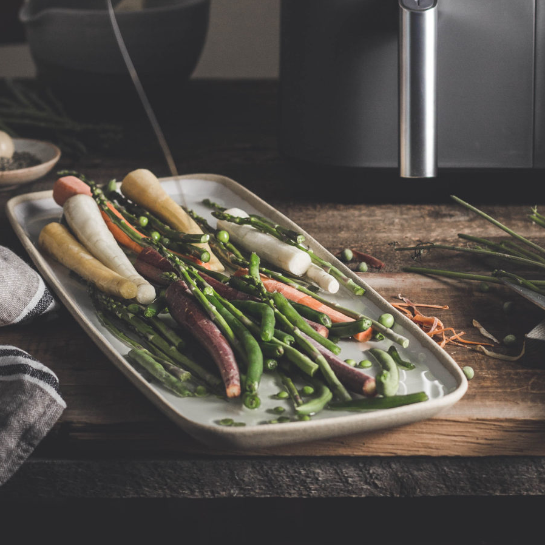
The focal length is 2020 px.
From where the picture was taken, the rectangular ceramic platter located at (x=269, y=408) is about 1.4 m away.
